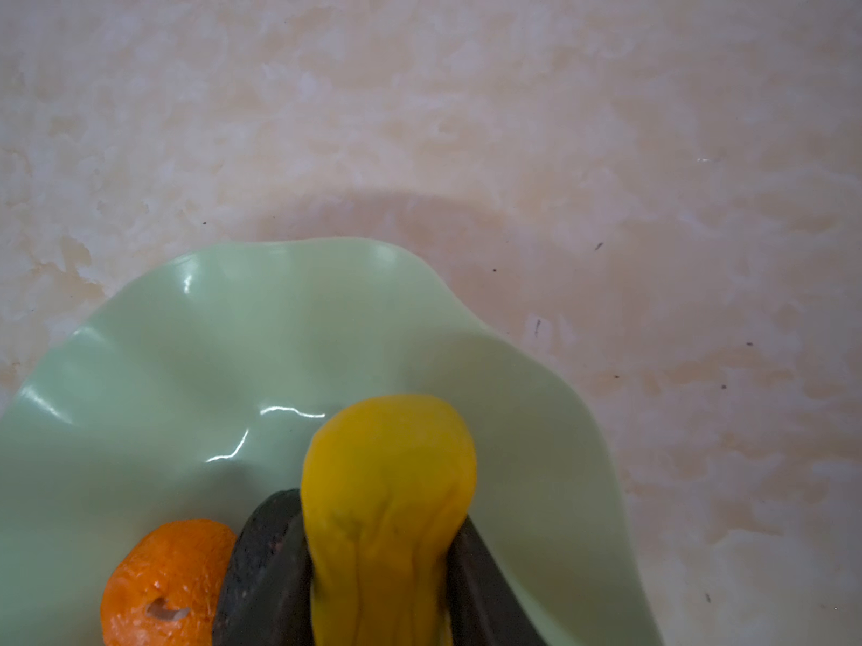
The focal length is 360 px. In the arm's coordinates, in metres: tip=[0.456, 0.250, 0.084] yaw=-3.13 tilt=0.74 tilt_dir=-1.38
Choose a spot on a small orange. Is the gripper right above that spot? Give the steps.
Small orange: pixel (161, 593)
Where the gripper would land: (374, 529)
Error right in the image ≈ -0.081 m
Error up in the image ≈ -0.029 m
Image right, in the arm's axes = (cos(yaw), sin(yaw)) = (cos(-3.13), sin(-3.13)) = (-1.000, -0.012)
Image up, in the arm's axes = (-sin(yaw), cos(yaw)) = (0.012, -1.000)
Move = error right × image right + error up × image up = -0.081 × (-1.000, -0.012) + (-0.029) × (0.012, -1.000) = (0.081, 0.030) m
New position = tip + move = (0.456, 0.250) + (0.081, 0.030) = (0.537, 0.280) m
Distance to move = √(0.081² + 0.030²) = 0.086 m
Lined up (within 0.02 m)? 0.086 ≥ 0.02, so no
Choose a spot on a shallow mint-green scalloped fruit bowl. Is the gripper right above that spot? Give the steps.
Shallow mint-green scalloped fruit bowl: pixel (161, 422)
Where the gripper would land: (374, 529)
Error right in the image ≈ -0.100 m
Error up in the image ≈ 0.025 m
Image right, in the arm's axes = (cos(yaw), sin(yaw)) = (cos(-3.13), sin(-3.13)) = (-1.000, -0.012)
Image up, in the arm's axes = (-sin(yaw), cos(yaw)) = (0.012, -1.000)
Move = error right × image right + error up × image up = -0.100 × (-1.000, -0.012) + 0.025 × (0.012, -1.000) = (0.100, -0.024) m
New position = tip + move = (0.456, 0.250) + (0.100, -0.024) = (0.556, 0.226) m
Distance to move = √(0.100² + (-0.024)²) = 0.103 m
Lined up (within 0.02 m)? 0.103 ≥ 0.02, so no
